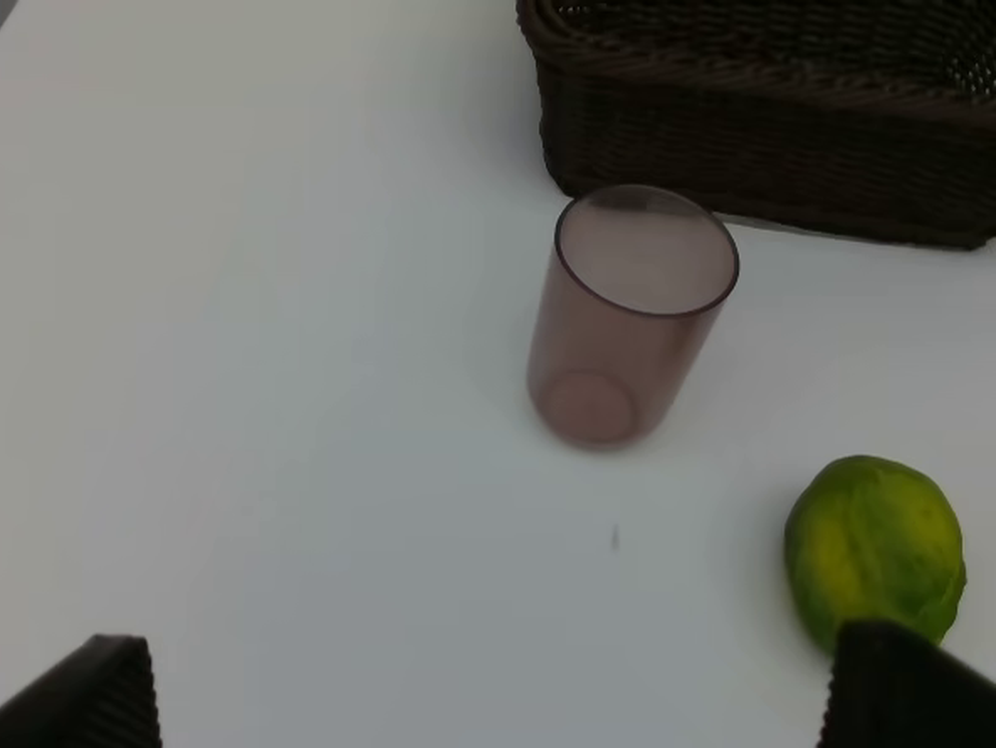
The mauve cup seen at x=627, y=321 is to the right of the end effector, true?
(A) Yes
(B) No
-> (A) Yes
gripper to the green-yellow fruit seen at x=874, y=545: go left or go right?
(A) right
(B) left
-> (A) right
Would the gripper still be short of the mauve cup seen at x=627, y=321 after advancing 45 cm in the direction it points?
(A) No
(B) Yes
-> (A) No
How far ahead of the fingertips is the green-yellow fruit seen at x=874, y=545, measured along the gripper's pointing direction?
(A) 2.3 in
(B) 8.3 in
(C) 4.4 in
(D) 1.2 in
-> (B) 8.3 in
